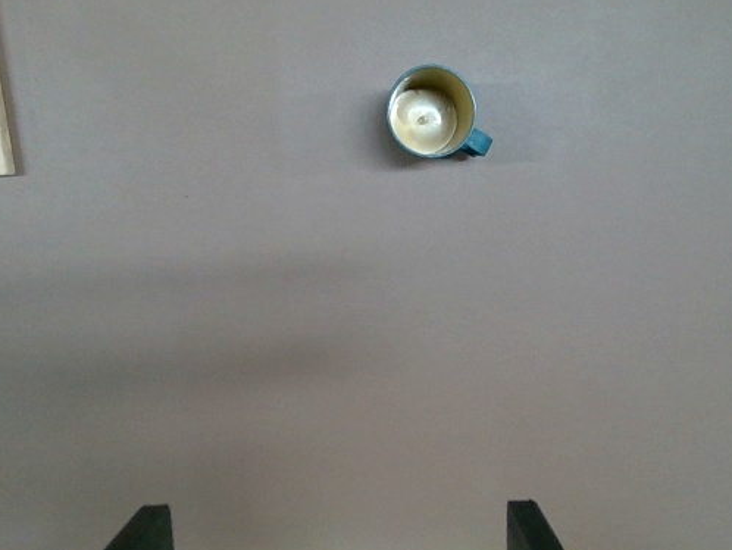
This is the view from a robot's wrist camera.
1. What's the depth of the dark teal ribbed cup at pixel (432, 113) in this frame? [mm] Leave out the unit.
612
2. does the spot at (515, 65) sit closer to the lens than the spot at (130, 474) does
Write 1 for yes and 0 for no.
1
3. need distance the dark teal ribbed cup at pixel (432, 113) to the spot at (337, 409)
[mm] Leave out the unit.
353
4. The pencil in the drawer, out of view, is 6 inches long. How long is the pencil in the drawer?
The pencil in the drawer is 6 inches long.
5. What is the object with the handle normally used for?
It is normally used for holding drinks such as coffee or tea.
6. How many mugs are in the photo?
Just one.
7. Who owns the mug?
I can't tell from the photo who owns the mug.
